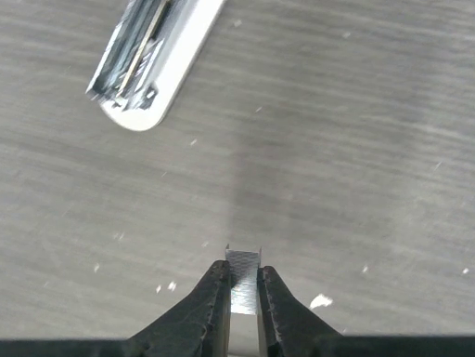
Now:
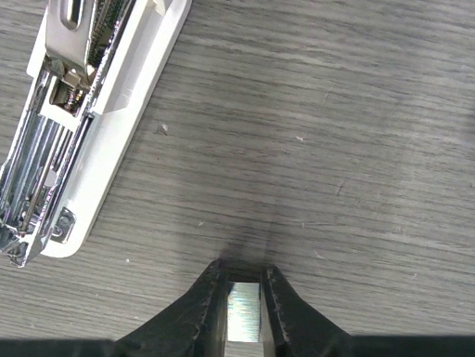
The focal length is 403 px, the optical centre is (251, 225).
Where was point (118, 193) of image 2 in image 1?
[193, 81]
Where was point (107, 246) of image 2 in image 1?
[179, 128]
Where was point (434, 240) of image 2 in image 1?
[456, 131]
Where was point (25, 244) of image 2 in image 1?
[117, 107]
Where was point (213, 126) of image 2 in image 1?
[276, 23]
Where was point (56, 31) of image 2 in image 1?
out of view
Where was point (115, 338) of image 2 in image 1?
[174, 218]
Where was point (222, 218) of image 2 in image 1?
[276, 105]
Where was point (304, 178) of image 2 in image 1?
[347, 70]
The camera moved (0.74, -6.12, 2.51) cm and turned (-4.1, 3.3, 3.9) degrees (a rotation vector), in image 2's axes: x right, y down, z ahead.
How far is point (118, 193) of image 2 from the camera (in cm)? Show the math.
Same point in image 1: (193, 81)
Lens distortion: small
Corrected for the turn = (193, 81) rotated by (4.1, -3.3, -3.9) degrees = (156, 51)
Disparity in y = 51 − 193 = -142 px
Pixels from centre = 51 − 225 = -174 px
Depth = (focal length × move down − pixels from centre × move ahead) ÷ disparity = (403 × (-6.12) − (-174) × 2.51) ÷ (-142) = (-2466.36 − (-436.74)) ÷ (-142) = -2029.62 ÷ (-142) = 14.3 cm
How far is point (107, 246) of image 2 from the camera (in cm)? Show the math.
Same point in image 1: (179, 128)
Lens distortion: small
Corrected for the turn = (179, 128) rotated by (4.1, -3.3, -3.9) degrees = (145, 102)
Disparity in y = 102 − 246 = -144 px
Pixels from centre = 102 − 225 = -123 px
Depth = (focal length × move down − pixels from centre × move ahead) ÷ disparity = (403 × (-6.12) − (-123) × 2.51) ÷ (-144) = (-2466.36 − (-308.73)) ÷ (-144) = -2157.63 ÷ (-144) = 15.0 cm
